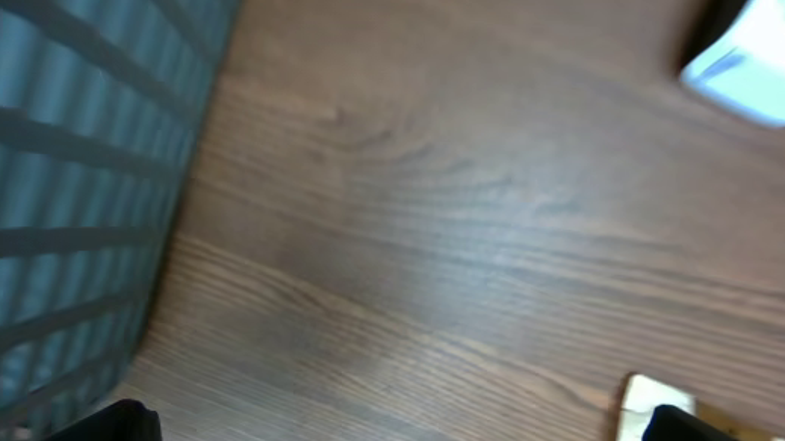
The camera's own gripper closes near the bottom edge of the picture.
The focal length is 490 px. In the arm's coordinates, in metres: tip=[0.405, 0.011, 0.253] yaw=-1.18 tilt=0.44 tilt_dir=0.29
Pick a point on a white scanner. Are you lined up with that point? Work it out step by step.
White scanner: pixel (781, 59)
Where the gripper would land: (374, 299)
Gap right in the picture ≈ 0.244 m
Gap up in the picture ≈ 0.153 m
Picture right, in the arm's axes = (cos(yaw), sin(yaw)) = (cos(-1.18), sin(-1.18)) = (0.381, -0.925)
Picture up, in the arm's axes = (-sin(yaw), cos(yaw)) = (0.925, 0.381)
Move = gap right · picture right + gap up · picture up = 0.244 · (0.381, -0.925) + 0.153 · (0.925, 0.381) = (0.234, -0.167) m
Goal = tip + move = (0.405, 0.011) + (0.234, -0.167) = (0.639, -0.156) m
Length of the move = √(0.234² + (-0.167)²) = 0.287 m
Lined up (within 0.02 m)? 0.287 ≥ 0.02, so no
